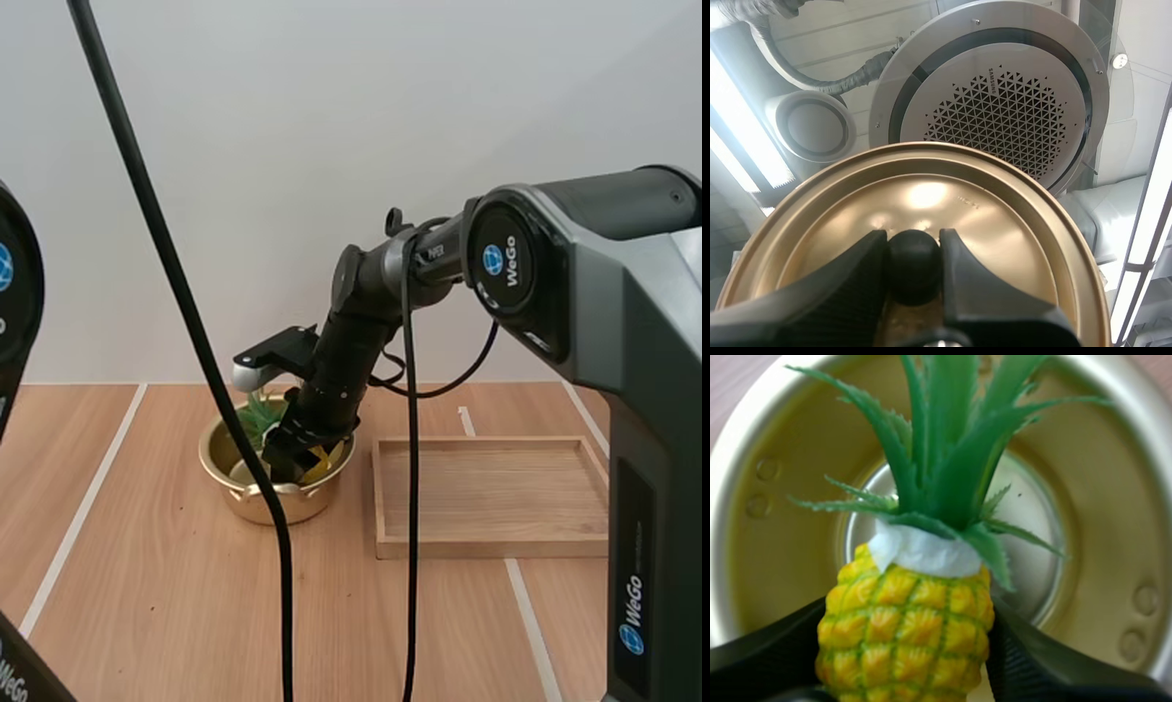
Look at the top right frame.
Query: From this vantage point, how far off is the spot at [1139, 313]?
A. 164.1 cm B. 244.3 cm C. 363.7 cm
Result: B
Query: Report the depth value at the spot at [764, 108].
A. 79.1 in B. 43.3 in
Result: B
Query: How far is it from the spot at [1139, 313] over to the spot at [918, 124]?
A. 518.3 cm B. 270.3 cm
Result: B
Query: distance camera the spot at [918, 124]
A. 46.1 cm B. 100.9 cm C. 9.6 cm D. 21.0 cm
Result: B
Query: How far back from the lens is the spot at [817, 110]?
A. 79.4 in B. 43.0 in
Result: B
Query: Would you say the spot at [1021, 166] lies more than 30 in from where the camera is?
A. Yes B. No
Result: A
